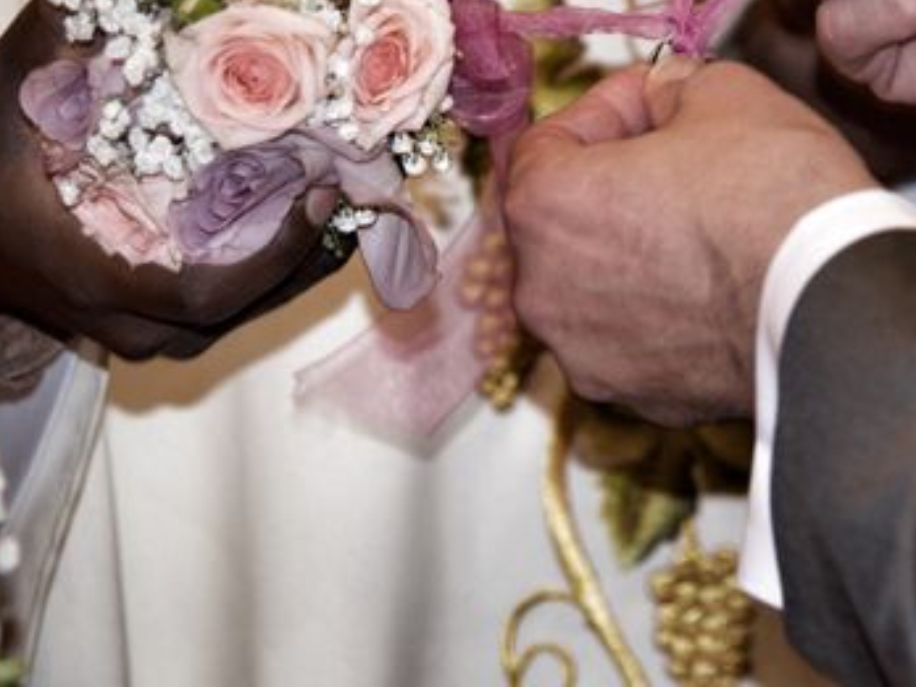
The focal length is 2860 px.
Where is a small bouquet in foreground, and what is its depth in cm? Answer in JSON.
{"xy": [238, 67], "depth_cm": 56.5}
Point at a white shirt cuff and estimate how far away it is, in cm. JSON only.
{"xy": [775, 314], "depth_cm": 58.3}
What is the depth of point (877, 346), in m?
0.554
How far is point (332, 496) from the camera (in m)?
0.728
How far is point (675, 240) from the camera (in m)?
0.630
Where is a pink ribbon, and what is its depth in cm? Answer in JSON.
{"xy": [443, 327], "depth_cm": 73.1}
